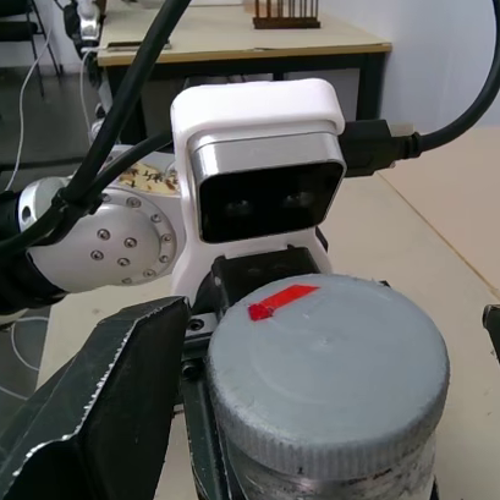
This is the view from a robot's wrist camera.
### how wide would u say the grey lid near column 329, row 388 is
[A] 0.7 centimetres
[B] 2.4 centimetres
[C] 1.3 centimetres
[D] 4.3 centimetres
D

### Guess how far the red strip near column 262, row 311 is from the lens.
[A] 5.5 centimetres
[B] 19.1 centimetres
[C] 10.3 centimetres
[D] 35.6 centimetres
C

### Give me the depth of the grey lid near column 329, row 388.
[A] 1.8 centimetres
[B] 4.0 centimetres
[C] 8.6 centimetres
C

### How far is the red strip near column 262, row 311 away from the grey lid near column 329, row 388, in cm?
2.5 centimetres

